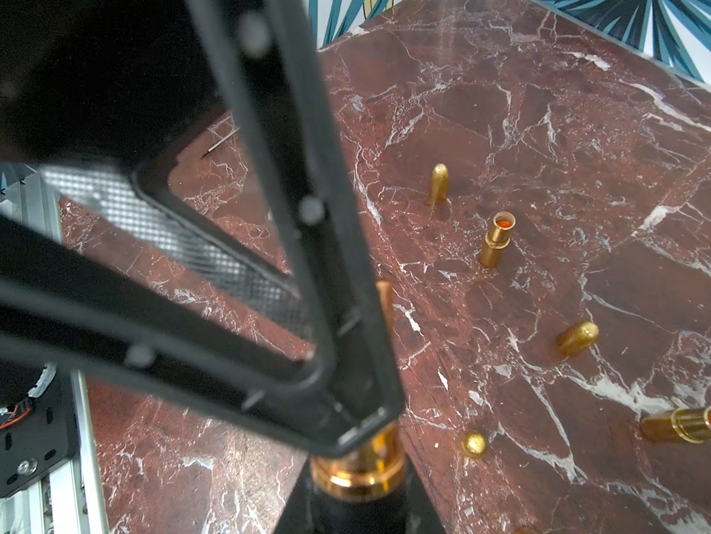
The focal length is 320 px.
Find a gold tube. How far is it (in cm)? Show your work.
Pixel: (502, 223)
Opposite edges: (488, 267), (506, 211)
Size in the image = √((506 − 488)² + (267 − 211)²) = 59 px
Physical size ≈ 5.3 cm
Distance = focal length × physical size ÷ size in the image = 320 × 5.3 ÷ 59 = 28.7 cm
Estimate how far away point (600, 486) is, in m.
0.228
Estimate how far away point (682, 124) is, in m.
0.338
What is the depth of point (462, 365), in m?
0.276
